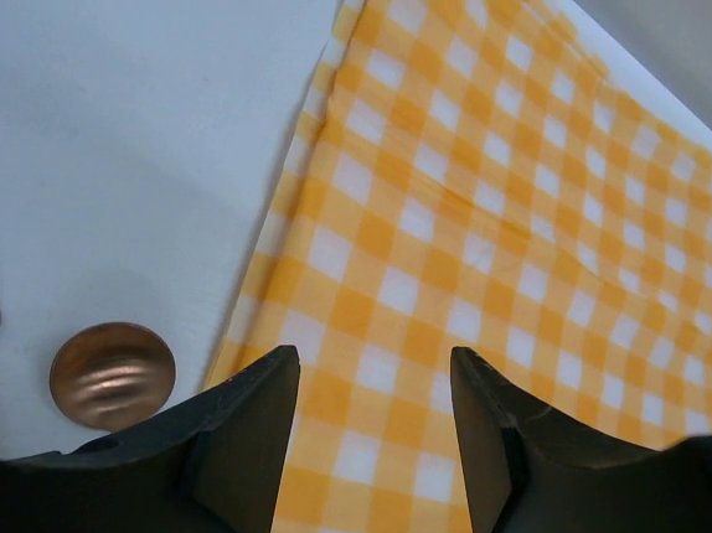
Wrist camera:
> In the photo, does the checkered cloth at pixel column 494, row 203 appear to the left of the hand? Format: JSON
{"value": false}
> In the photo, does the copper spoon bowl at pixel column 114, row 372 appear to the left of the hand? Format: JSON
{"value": true}
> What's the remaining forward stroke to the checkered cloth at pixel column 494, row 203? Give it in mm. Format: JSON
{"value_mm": 198}
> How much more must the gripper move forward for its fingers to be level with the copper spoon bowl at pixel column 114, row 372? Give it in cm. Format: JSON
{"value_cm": 2.5}
